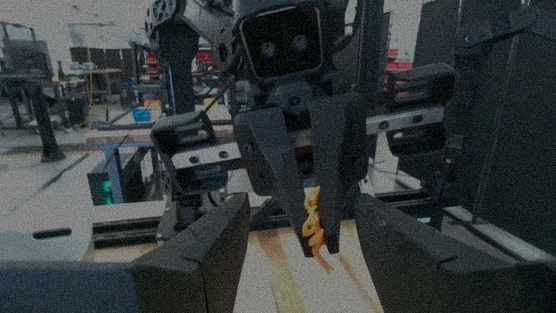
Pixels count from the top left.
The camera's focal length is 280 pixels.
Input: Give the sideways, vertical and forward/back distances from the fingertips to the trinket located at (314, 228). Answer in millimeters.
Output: 4 mm right, 11 mm down, 3 mm forward
